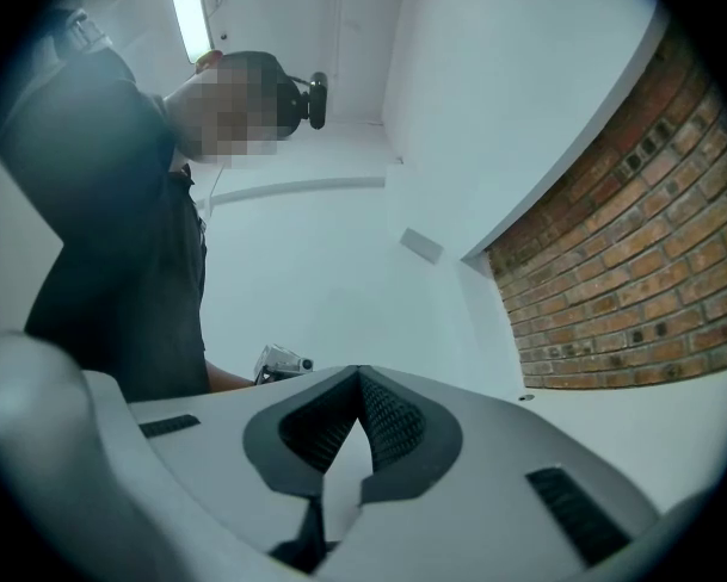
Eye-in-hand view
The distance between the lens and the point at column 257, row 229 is 96 cm.
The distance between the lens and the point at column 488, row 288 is 76 cm.
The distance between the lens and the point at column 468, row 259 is 80 cm.
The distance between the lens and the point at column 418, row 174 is 101 cm.
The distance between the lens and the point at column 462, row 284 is 77 cm.
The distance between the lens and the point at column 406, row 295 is 90 cm.
